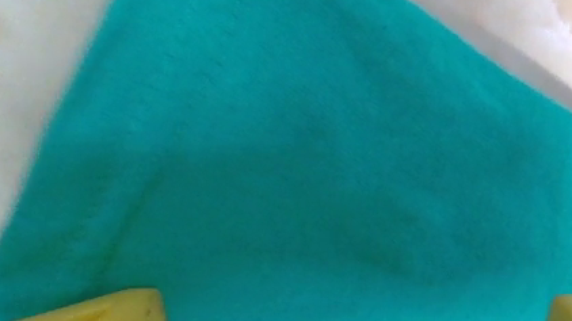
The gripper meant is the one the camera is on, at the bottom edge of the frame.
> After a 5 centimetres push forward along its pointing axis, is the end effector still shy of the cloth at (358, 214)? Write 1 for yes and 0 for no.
0
